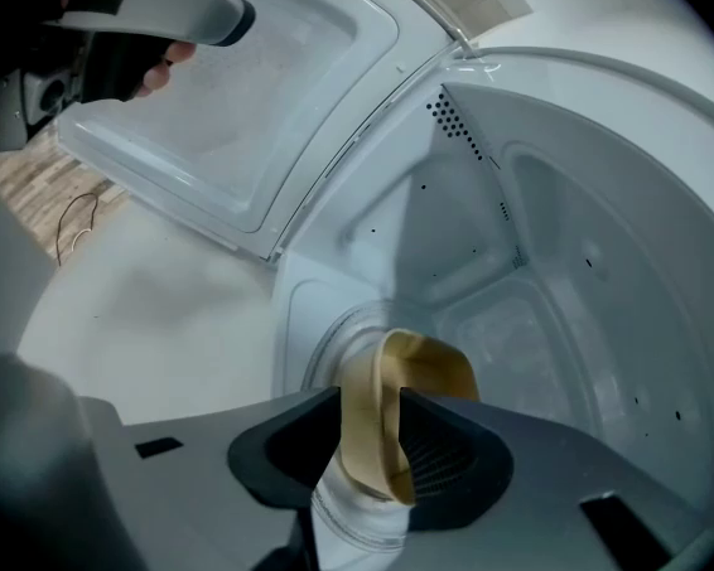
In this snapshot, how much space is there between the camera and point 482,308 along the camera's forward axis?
0.27 metres

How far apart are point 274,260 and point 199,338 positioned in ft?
0.33

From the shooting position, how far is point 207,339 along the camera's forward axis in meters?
0.13

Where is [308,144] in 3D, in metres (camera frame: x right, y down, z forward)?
(-0.034, -0.096, 0.111)

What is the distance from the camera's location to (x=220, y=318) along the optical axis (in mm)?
147

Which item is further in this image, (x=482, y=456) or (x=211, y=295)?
(x=211, y=295)

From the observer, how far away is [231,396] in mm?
124

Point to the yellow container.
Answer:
[430, 368]

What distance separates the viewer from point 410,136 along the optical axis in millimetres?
102

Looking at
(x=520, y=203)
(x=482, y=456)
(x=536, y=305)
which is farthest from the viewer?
(x=536, y=305)

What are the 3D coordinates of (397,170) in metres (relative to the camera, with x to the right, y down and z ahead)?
(0.028, -0.082, 0.123)

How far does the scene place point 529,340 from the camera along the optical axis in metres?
0.20

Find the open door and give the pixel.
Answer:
(259,101)

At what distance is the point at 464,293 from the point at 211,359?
0.33 meters

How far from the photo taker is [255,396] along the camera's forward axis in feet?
0.45

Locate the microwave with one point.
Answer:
[572, 227]

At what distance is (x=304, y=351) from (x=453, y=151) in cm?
18.3

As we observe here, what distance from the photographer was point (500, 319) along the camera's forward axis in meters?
0.25

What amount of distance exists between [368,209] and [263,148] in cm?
9.7

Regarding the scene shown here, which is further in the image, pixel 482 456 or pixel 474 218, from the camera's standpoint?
pixel 474 218
